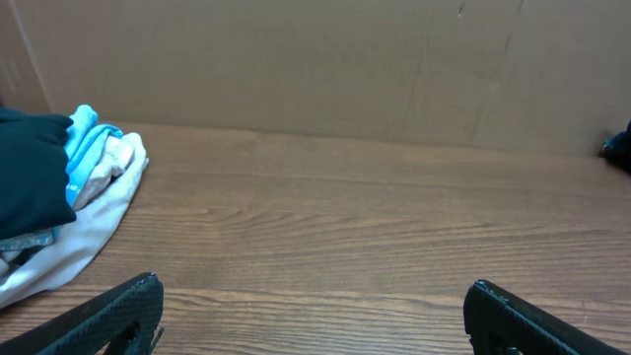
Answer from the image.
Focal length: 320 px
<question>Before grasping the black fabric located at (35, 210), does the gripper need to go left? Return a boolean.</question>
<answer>True</answer>
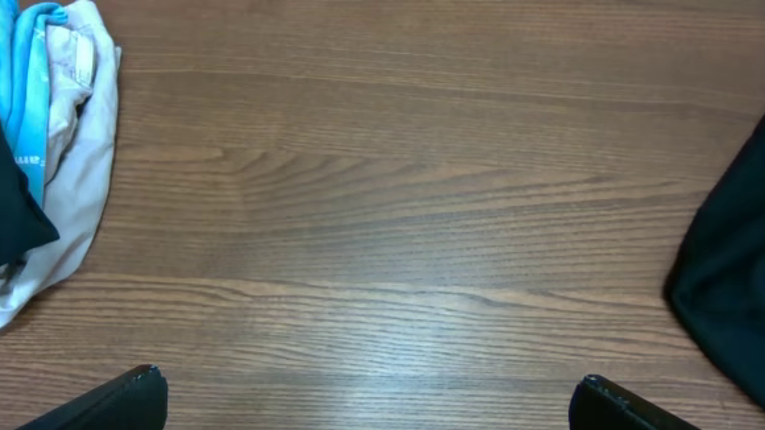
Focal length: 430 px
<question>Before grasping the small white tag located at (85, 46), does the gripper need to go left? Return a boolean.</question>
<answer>True</answer>
